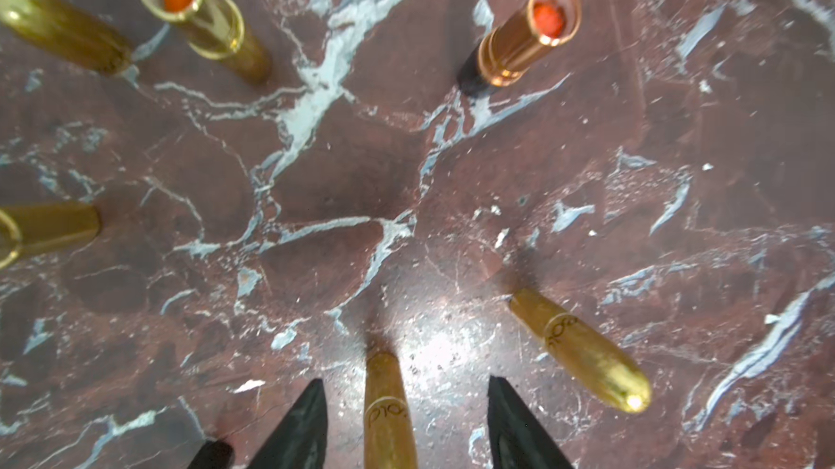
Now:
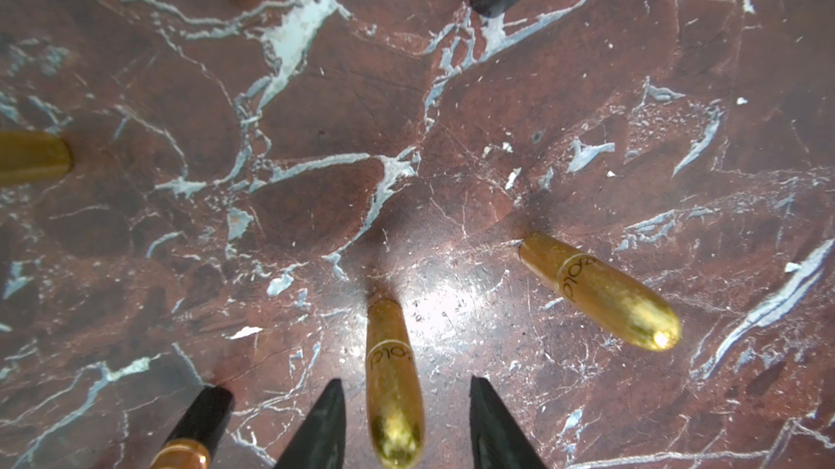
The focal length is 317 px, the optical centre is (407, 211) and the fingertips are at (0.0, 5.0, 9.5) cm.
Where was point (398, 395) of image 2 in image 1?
[394, 454]
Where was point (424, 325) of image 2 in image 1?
[420, 378]
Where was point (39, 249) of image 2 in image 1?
[62, 306]
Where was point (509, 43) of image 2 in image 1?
[494, 120]
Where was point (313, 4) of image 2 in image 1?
[323, 90]
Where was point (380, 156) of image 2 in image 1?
[380, 219]
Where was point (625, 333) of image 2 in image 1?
[603, 394]
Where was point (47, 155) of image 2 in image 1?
[80, 223]
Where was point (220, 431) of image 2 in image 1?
out of view
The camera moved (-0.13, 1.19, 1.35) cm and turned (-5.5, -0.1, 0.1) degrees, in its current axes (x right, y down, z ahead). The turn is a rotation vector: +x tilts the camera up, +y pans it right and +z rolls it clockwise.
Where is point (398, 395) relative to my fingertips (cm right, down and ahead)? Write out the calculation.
Match in image 1: (394, 454)
Lens distortion: small, but non-square pixels can throw off triangulation
Depth: about 9.8 cm
Right of the camera: about -0.3 cm
Down from the camera: about 5.3 cm
From the fingertips = (right, down, depth) - fingertips = (-0.3, 5.3, 9.8) - (0.0, 5.0, 9.5) = (-0.3, 0.3, 0.3) cm
Between the fingers? yes
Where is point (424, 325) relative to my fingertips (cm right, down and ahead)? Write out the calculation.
Match in image 1: (420, 378)
Lens distortion: small, but non-square pixels can throw off triangulation
Depth: about 16.0 cm
Right of the camera: about 0.9 cm
Down from the camera: about 5.4 cm
From the fingertips = (right, down, depth) - fingertips = (0.9, 5.4, 16.0) - (0.0, 5.0, 9.5) = (0.9, 0.4, 6.5) cm
Between the fingers? no
